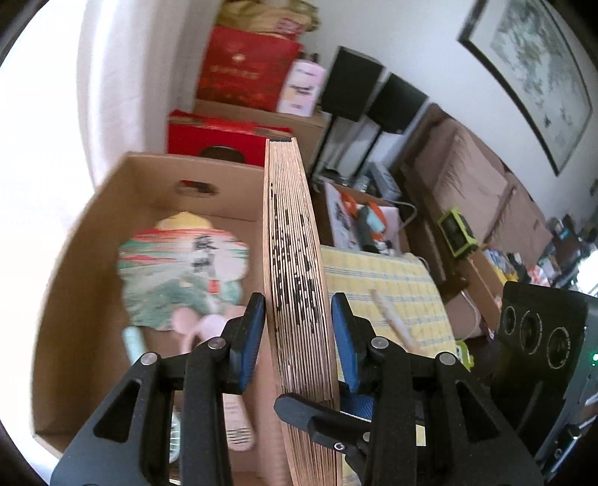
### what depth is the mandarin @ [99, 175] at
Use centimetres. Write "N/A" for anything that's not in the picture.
N/A

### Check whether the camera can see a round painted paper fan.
Yes.

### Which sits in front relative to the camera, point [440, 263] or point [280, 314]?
Point [280, 314].

